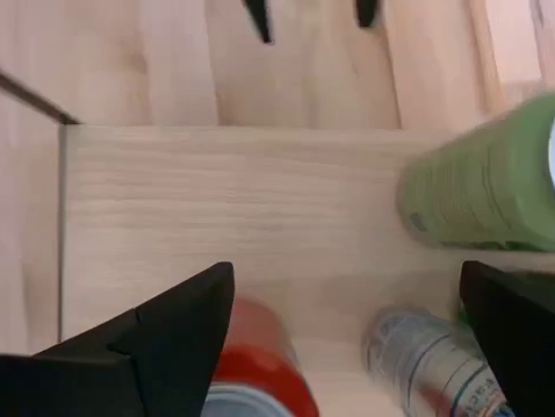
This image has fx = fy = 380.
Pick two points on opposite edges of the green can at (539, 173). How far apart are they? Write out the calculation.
Physical size: about 6.0 cm
Endpoints: (539, 96), (539, 250)
Size in the image = 250 - 96 = 154 px
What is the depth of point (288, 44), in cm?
28.5
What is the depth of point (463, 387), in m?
0.139
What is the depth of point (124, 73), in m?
0.264
